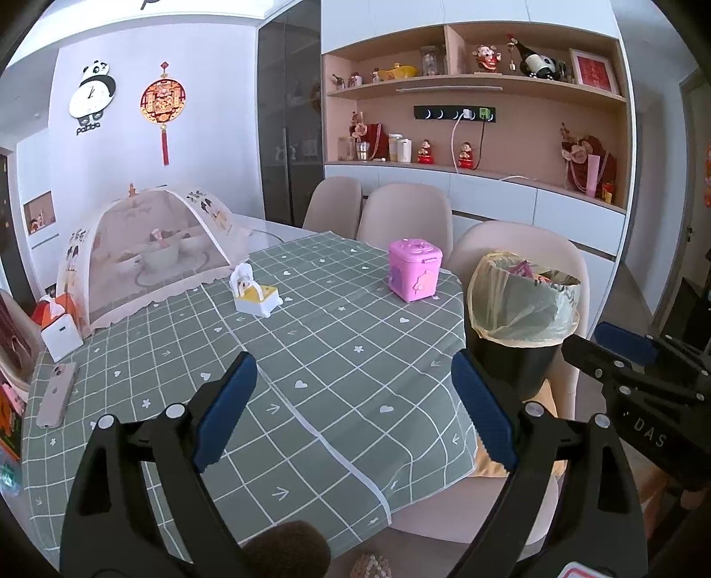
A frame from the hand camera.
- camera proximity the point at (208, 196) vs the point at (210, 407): The point at (210, 407).
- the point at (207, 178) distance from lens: 183 cm.
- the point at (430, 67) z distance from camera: 110 cm.
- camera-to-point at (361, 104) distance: 156 cm.
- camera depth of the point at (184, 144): 157 cm.
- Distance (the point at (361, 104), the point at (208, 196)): 134 cm.
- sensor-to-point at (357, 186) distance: 129 cm.
